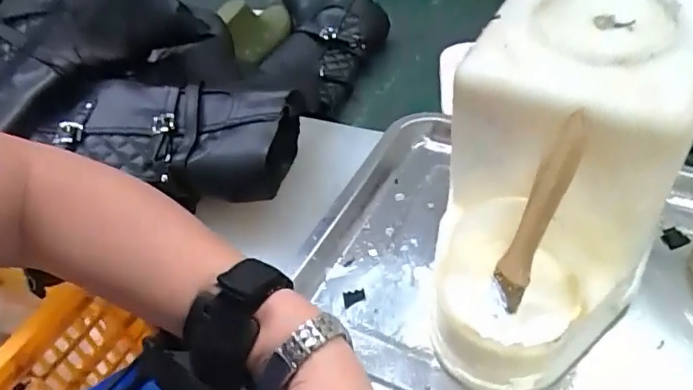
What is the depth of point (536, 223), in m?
0.30
